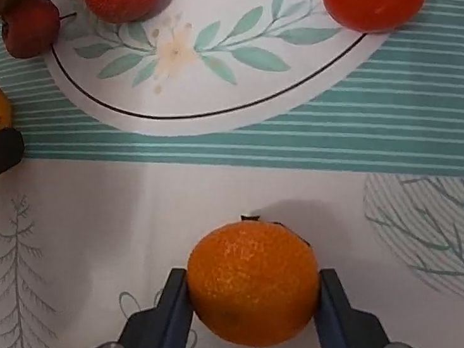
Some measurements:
Q1. I'm about to grab the small orange at (252, 275). How wide is it? Answer in a sentence.
A1. The real-world width of the small orange at (252, 275) is close to 36 mm.

